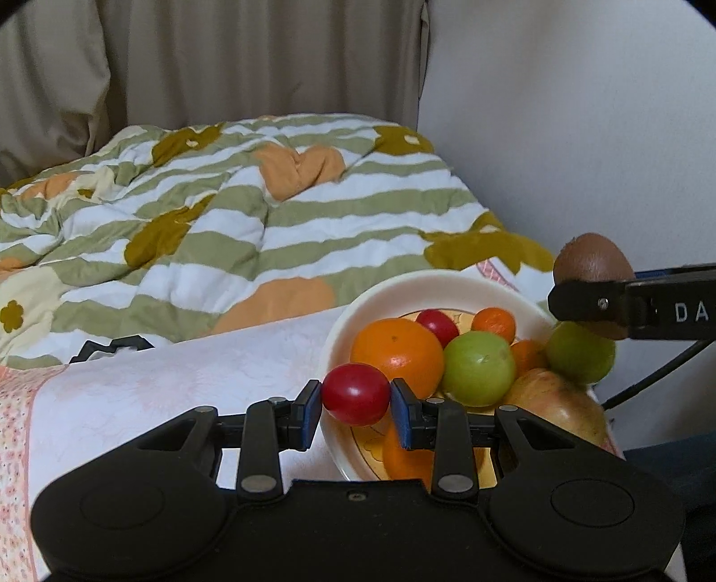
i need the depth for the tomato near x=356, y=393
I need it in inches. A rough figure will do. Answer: about 6 inches
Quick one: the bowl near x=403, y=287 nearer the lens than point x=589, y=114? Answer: yes
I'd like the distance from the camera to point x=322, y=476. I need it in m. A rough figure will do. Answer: about 0.19 metres
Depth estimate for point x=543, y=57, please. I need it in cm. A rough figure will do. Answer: about 53 centimetres
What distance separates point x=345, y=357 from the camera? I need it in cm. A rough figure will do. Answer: about 22 centimetres
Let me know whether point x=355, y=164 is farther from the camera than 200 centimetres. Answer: no
